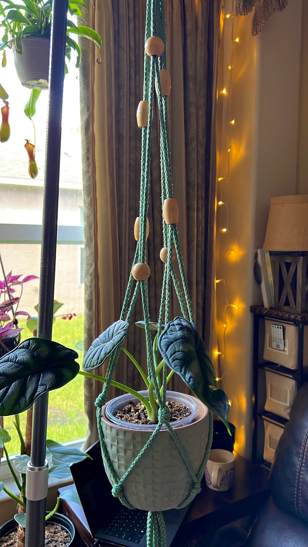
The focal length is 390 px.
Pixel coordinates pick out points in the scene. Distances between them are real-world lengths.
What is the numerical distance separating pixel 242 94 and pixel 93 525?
74.8 inches

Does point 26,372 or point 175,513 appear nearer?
point 26,372

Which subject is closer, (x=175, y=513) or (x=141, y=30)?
(x=175, y=513)

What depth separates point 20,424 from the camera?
5.49 feet

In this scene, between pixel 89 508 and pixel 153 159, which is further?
pixel 153 159

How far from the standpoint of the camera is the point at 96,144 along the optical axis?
1619mm

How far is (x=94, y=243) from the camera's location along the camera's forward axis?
165cm

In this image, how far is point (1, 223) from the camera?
1647mm

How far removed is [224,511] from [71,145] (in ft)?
5.31

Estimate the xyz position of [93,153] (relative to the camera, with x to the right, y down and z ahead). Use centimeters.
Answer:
(-25, -50, 163)

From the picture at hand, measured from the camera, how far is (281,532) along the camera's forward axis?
1.24m

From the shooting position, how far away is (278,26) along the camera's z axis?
6.20 ft

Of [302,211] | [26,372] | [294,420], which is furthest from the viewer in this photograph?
[302,211]

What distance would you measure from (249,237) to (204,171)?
1.30ft

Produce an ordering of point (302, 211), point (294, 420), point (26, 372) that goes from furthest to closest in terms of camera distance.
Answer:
point (302, 211)
point (294, 420)
point (26, 372)

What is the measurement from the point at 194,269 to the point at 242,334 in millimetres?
427

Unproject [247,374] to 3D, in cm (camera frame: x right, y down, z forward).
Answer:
(47, 50, 196)

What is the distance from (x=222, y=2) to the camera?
195 centimetres

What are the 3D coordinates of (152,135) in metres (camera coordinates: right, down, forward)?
(-0.01, -0.61, 1.74)

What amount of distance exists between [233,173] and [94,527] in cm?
163

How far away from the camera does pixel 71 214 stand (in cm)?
184

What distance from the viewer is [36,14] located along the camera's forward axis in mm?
1087

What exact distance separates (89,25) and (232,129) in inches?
32.8
